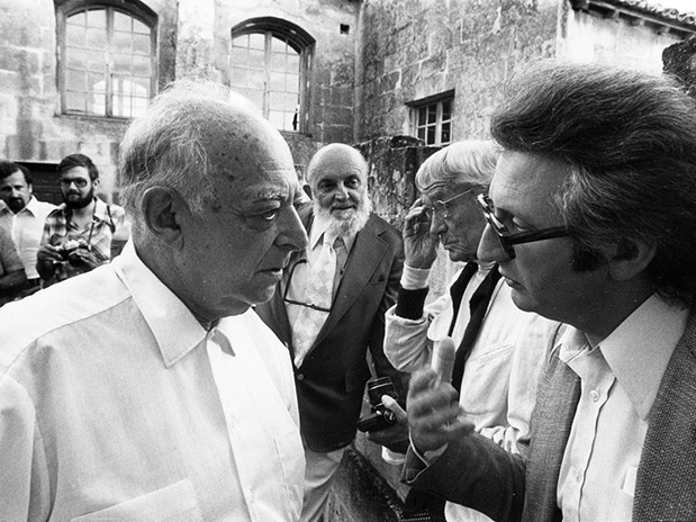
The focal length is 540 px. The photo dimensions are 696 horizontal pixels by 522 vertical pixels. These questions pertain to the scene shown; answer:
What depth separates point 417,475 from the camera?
1.35 metres

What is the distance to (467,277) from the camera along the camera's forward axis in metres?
2.24

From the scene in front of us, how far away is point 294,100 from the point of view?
12.2 metres

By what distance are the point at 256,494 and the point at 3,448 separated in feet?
1.94

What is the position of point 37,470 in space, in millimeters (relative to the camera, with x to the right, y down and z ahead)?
(-651, 440, 1142)

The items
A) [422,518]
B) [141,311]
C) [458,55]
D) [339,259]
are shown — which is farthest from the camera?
[458,55]

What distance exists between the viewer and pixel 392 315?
257cm

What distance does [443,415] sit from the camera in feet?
4.06

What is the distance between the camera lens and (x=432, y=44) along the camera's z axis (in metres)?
9.76

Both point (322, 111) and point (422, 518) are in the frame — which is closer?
point (422, 518)

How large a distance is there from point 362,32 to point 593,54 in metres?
5.99

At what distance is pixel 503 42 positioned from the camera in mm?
8029

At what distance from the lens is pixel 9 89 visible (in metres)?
9.73

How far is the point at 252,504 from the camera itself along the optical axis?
1363 mm

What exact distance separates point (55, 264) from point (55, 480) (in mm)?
3230

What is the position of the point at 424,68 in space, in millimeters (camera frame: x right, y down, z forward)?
(1415, -3568, 9984)

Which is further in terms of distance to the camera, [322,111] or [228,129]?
[322,111]

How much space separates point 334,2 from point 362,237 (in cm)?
1027

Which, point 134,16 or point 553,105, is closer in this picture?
point 553,105

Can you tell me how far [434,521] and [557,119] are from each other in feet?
5.58

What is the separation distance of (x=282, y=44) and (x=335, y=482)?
10403mm

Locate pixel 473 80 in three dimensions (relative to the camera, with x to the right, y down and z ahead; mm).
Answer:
(2048, -2935, 8766)

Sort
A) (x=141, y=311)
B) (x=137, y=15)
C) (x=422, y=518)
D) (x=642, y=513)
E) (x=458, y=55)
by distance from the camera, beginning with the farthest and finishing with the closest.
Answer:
(x=137, y=15)
(x=458, y=55)
(x=422, y=518)
(x=141, y=311)
(x=642, y=513)
